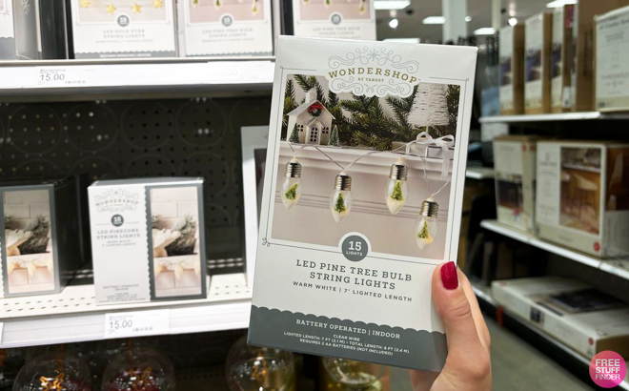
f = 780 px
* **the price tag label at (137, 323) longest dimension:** 92 millimetres
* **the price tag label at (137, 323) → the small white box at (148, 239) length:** 122 millimetres
